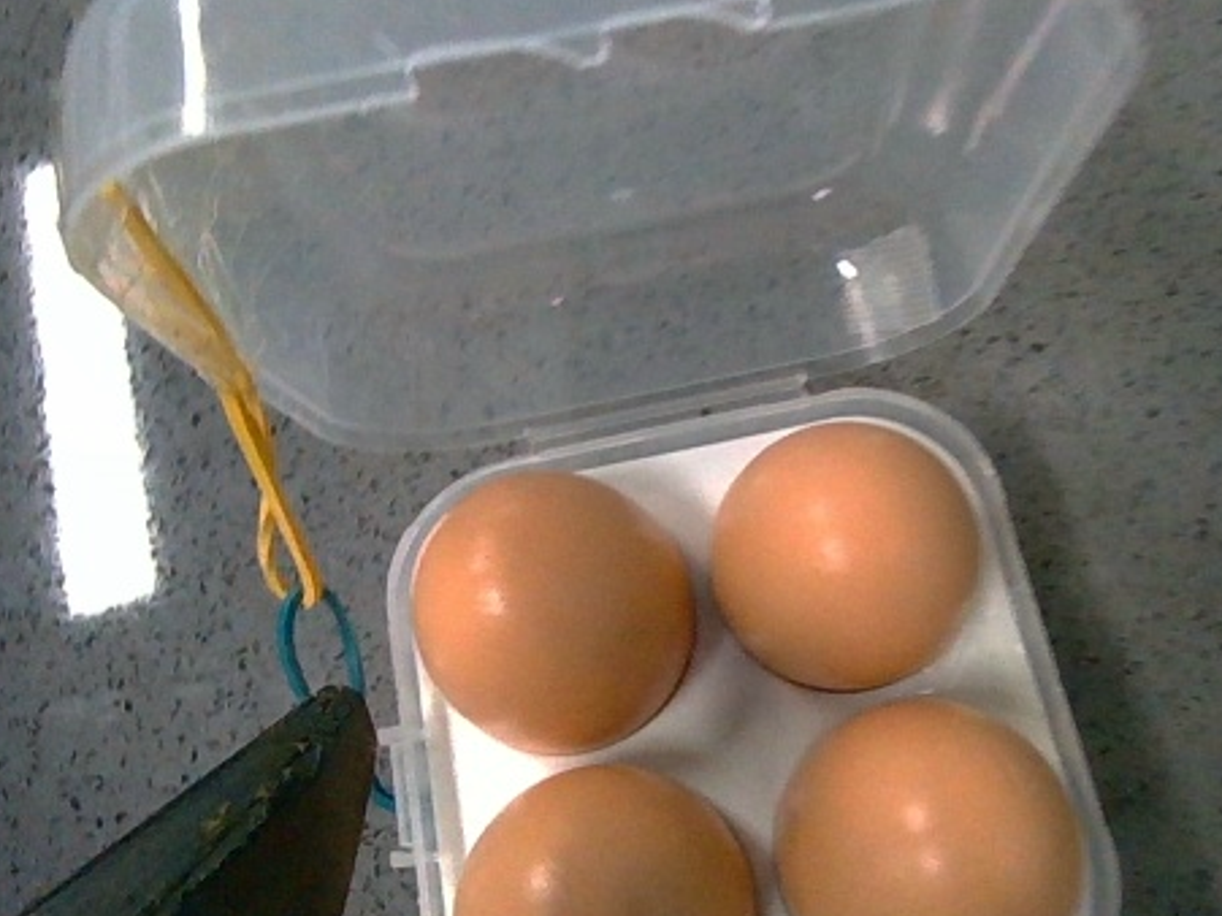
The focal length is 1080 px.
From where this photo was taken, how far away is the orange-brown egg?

146 mm

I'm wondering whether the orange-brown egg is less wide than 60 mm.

yep

